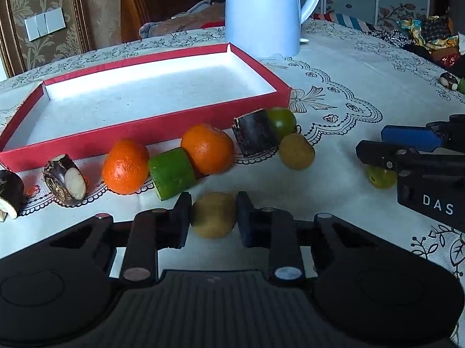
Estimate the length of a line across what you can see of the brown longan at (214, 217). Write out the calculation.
True size ≈ 2.7 cm
Endpoints: (214, 192), (214, 239)
Size in pixels = 239 - 192 = 47 px
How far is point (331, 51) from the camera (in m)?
0.48
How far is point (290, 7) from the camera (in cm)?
41.7
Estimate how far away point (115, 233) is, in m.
0.09
